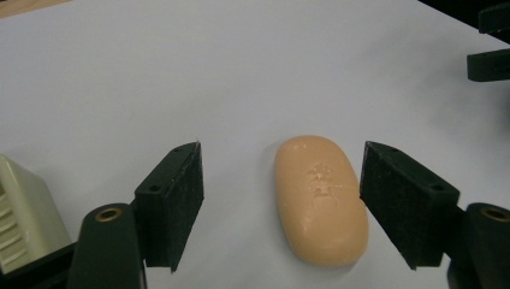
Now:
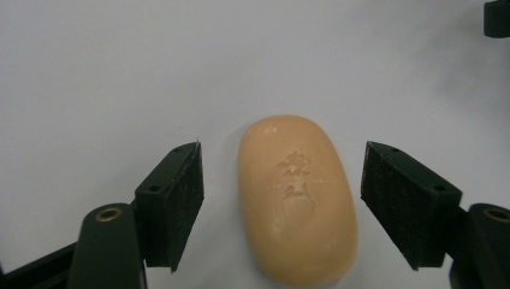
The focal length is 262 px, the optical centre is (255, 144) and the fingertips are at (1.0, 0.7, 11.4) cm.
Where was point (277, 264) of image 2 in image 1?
[308, 246]
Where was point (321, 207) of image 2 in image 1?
[342, 205]
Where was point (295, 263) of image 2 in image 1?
[322, 245]
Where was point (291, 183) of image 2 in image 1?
[319, 186]
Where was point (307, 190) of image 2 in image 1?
[331, 192]
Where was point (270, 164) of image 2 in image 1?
[301, 171]
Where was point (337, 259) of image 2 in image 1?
[354, 245]
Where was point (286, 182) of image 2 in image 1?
[315, 185]
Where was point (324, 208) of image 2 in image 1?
[344, 206]
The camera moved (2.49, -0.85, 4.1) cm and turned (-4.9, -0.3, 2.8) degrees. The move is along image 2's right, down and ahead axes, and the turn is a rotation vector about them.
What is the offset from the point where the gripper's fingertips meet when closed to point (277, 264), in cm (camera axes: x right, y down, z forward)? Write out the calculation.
Match in image 1: (308, 246)
Lens distortion: small
With the camera's turn undone = (308, 246) rotated by (4.9, 0.3, -2.8) degrees = (312, 218)
Parallax in y = 218 - 264 = -46 px
Pixels from centre = 218 - 144 = 74 px
Depth = (focal length * move down - pixels from centre * move ahead) / parallax = (262 * (-0.85) - 74 * 4.1) / (-46) = (-222.7 - 303.4) / (-46) = -526.1 / (-46) = 11.4 cm
Right of the camera = (x - centre x) * depth / focal length = (277 - 255) * 11.4 / 262 = 1.0 cm
Down from the camera = (y - centre y) * depth / focal length = (264 - 144) * 11.4 / 262 = 5.2 cm
From the fingertips = (right, down, depth) - fingertips = (1.0, 5.2, 11.4) - (1.0, 0.7, 11.4) = (0.0, 4.5, 0.0) cm
Between the fingers? no
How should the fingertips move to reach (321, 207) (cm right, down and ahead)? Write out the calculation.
Match in image 1: (342, 205)
Lens distortion: small
With the camera's turn undone = (342, 205) rotated by (4.9, 0.3, -2.8) degrees = (344, 178)
Parallax in y = 178 - 207 = -29 px
Pixels from centre = 178 - 144 = 34 px
Depth = (focal length * move down - pixels from centre * move ahead) / parallax = (262 * (-0.85) - 34 * 4.1) / (-29) = (-222.7 - 139.4) / (-29) = -362.1 / (-29) = 12.5 cm
Right of the camera = (x - centre x) * depth / focal length = (321 - 255) * 12.5 / 262 = 3.1 cm
Down from the camera = (y - centre y) * depth / focal length = (207 - 144) * 12.5 / 262 = 3.0 cm
From the fingertips = (right, down, depth) - fingertips = (3.1, 3.0, 12.5) - (1.0, 0.7, 11.4) = (2.1, 2.3, 1.1) cm
Between the fingers? no
